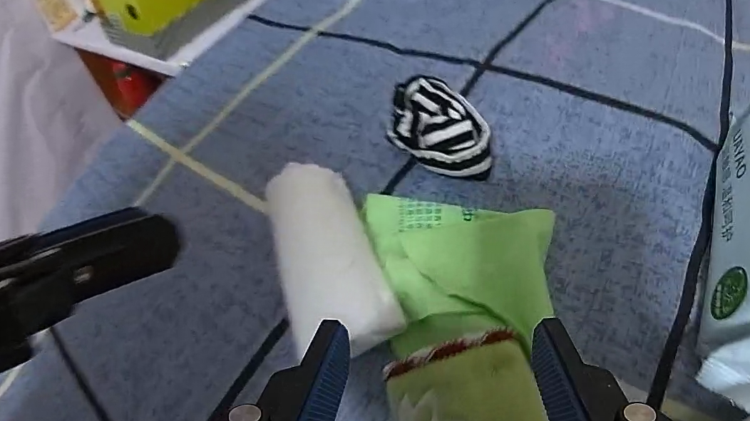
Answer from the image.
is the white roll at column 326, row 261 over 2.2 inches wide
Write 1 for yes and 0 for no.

0

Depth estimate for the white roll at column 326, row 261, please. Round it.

Somewhere near 19 centimeters.

